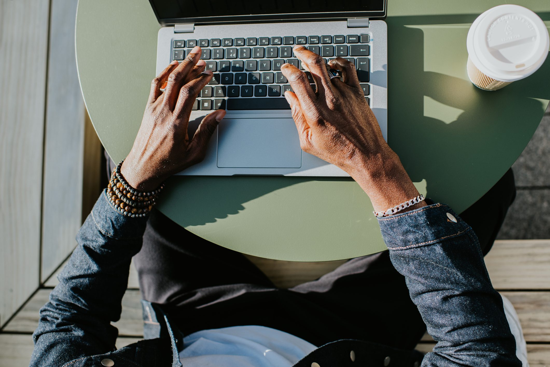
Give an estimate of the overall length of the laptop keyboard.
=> close to 28.0 cm
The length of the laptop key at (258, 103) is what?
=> Best guess, 8.8 cm.
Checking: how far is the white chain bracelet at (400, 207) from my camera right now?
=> It's 57.5 cm away.
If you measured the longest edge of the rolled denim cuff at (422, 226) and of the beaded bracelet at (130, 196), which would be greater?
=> Looks like the rolled denim cuff.
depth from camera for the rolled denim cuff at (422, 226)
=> Approximately 56.2 cm.
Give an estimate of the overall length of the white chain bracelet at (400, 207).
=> Around 6.6 cm, longest side.
